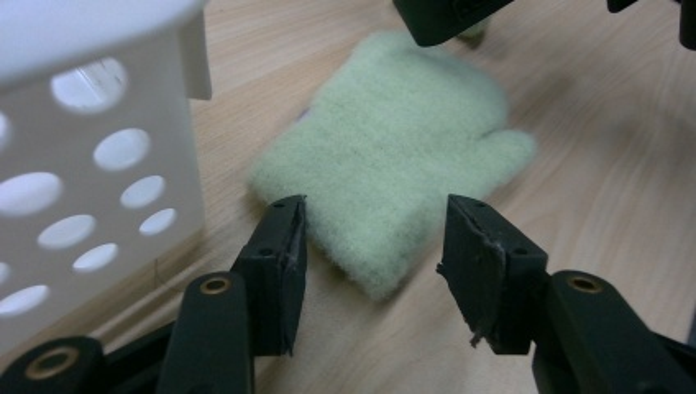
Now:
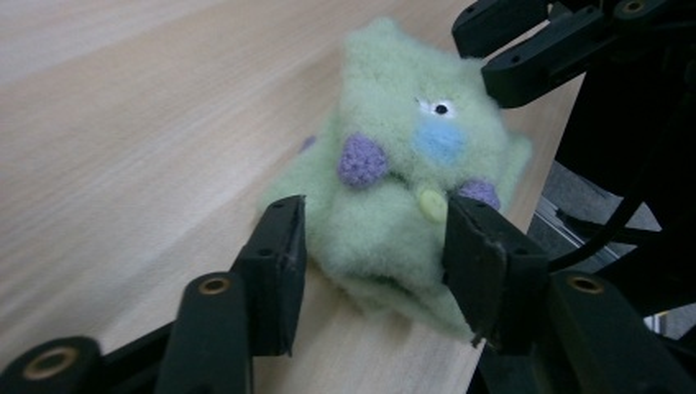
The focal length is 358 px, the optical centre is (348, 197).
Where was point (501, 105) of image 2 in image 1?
moved
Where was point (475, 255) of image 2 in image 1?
on the gripper
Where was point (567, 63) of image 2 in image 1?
moved
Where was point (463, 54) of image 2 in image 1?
moved
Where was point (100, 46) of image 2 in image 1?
[281, 66]
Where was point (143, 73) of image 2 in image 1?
[315, 88]
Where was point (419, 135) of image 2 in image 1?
moved
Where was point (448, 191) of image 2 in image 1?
moved
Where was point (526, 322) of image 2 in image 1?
on the gripper
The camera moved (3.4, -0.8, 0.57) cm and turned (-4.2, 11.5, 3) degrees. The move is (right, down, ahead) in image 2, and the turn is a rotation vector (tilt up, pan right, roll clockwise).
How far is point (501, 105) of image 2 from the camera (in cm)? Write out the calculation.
Same point in image 1: it moved, so can't triangulate
Estimated depth ≈ 13.9 cm
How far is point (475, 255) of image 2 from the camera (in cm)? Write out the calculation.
Same point in image 1: it moves with the camera, so can't triangulate
Estimated depth ≈ 7.7 cm
